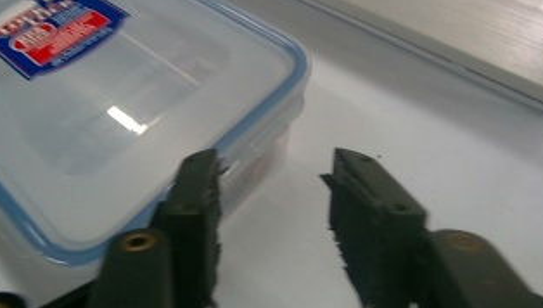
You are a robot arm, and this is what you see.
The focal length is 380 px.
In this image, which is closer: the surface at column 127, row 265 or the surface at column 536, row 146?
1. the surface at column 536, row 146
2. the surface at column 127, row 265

2

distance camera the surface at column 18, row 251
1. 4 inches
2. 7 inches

2

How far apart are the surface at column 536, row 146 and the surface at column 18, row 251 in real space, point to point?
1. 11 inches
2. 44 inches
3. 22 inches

1

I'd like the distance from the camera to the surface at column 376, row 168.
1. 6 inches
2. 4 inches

2

